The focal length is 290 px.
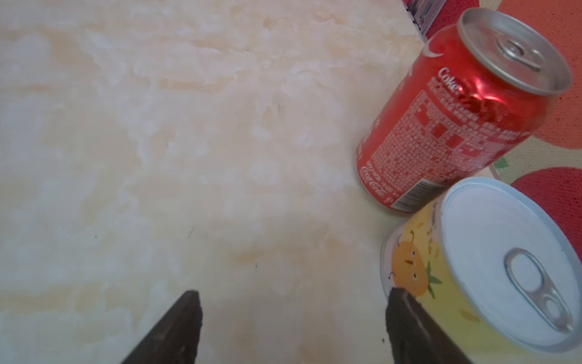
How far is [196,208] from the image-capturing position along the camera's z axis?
0.591 feet

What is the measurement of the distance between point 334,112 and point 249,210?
0.383 feet

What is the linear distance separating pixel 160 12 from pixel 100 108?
0.390ft

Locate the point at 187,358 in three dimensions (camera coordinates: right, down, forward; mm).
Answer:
(-32, 51, 97)

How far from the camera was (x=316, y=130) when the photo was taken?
0.233 m

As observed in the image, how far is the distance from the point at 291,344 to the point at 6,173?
182 mm

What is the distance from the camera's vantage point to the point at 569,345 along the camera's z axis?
0.129 metres

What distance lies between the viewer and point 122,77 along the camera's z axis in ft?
0.695

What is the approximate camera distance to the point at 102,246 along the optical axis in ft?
0.521

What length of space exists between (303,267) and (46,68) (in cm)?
22.4

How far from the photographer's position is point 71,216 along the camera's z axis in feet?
0.528

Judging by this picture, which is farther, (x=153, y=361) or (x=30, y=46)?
(x=30, y=46)

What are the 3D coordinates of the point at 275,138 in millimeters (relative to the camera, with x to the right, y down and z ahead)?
(-12, -33, 219)

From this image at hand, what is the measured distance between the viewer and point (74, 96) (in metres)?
0.195

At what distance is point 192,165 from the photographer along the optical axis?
192 millimetres

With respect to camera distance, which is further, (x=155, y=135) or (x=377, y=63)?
(x=377, y=63)

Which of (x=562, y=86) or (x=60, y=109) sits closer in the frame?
(x=562, y=86)
